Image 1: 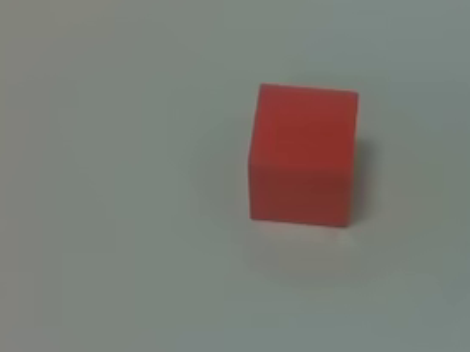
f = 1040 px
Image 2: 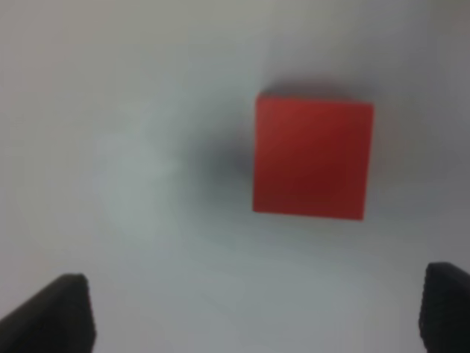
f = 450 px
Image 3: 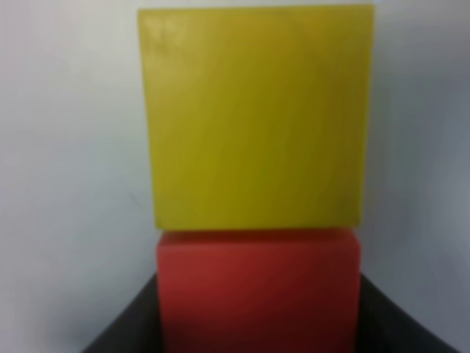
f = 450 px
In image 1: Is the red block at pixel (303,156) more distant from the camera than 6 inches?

yes

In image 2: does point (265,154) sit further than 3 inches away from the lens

yes

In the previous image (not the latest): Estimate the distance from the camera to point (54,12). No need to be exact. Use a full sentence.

Along the camera's viewing axis, point (54,12) is 7 inches out.

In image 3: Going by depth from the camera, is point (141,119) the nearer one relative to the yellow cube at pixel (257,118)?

no

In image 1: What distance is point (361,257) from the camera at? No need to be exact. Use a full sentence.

The camera depth at point (361,257) is 16 inches.

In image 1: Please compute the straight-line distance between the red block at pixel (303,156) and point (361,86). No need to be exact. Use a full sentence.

A straight line from the red block at pixel (303,156) to point (361,86) would be 3 inches long.

